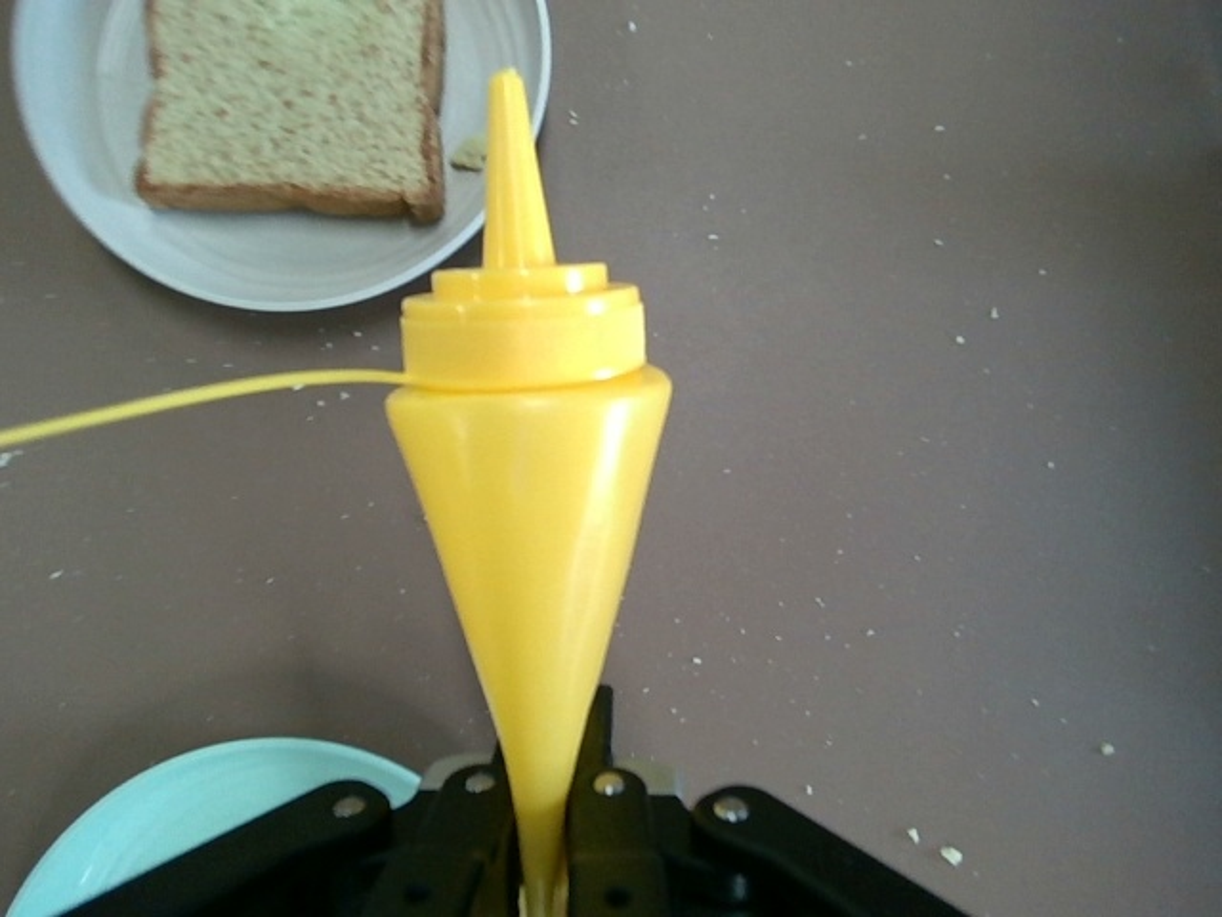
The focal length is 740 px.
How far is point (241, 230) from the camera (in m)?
0.298
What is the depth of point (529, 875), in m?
0.117
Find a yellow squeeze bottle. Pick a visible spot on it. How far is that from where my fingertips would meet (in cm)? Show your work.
Where the fingertips would meet: pixel (567, 730), depth ≈ 16.4 cm
Yellow squeeze bottle: pixel (527, 415), depth ≈ 10.0 cm
Ahead = object depth − fingertip depth = 10.0 − 16.4 = -6.4 cm
Right of the fingertips ≈ -0.1 cm
Down from the fingertips ≈ -6.6 cm
Straight-line distance = √(ahead² + right² + down²) = √((-6.4)² + (-0.1)² + (-6.6)²) = 9.2 cm
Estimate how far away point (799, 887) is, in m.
0.093
